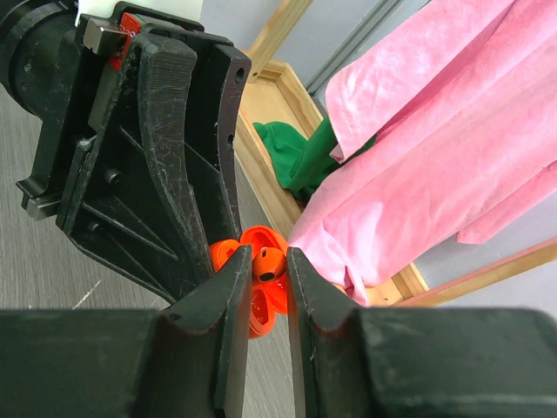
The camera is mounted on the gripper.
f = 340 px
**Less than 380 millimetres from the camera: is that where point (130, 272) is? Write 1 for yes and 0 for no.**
1

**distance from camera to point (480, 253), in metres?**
Around 0.614 metres

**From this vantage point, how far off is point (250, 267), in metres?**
Around 0.118 metres

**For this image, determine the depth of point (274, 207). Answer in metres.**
Around 0.513 metres

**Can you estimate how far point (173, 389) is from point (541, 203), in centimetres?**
Around 67.5 centimetres

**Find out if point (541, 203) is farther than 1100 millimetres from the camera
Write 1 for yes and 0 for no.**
0

